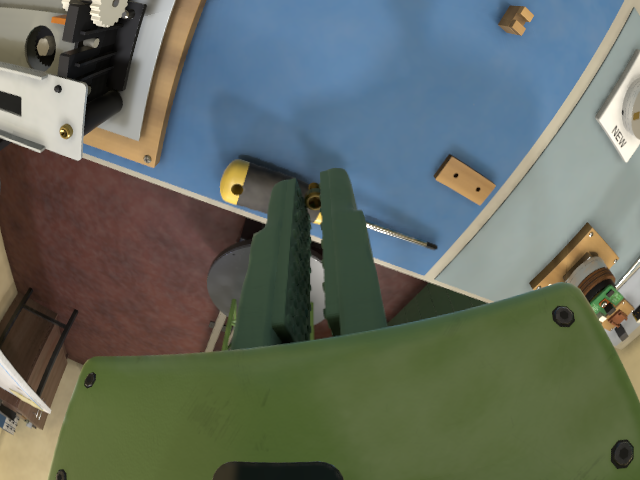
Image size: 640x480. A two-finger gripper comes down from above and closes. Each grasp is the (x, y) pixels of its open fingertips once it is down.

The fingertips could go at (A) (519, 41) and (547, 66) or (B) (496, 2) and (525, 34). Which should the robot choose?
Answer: B

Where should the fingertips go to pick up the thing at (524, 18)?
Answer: [[495, 5], [526, 33]]

